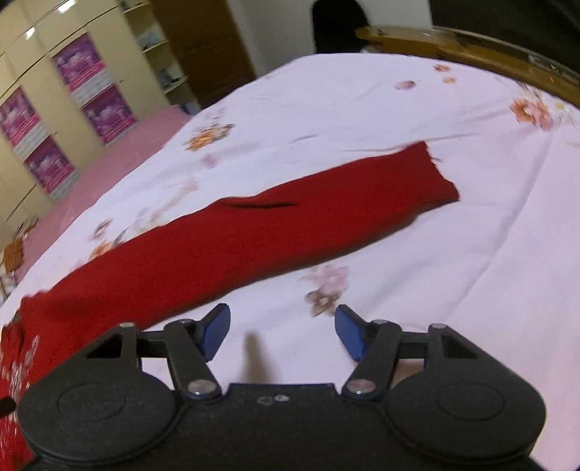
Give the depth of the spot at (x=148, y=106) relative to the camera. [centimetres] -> Maybe 198.7 cm.
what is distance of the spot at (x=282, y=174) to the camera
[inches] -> Approximately 10.7 in.
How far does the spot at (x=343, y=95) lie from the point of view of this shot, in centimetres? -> 31.6 cm.
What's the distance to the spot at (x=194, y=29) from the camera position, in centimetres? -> Estimated at 205.2 cm.
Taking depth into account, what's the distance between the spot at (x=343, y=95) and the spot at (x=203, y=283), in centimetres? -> Somewhere around 29.5 cm.
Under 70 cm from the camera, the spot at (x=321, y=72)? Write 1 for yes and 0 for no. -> 1
